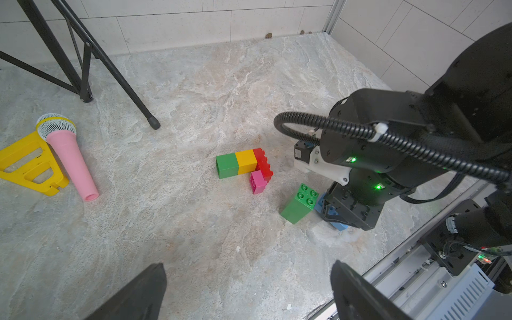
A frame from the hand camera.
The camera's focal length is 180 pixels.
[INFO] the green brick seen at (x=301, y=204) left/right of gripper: right
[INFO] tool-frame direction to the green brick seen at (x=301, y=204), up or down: down
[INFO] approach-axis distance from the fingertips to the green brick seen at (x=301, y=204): 15.7 centimetres
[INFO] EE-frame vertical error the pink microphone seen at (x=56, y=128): 0.7 centimetres up
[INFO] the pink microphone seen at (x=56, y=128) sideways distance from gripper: 33.3 centimetres to the left
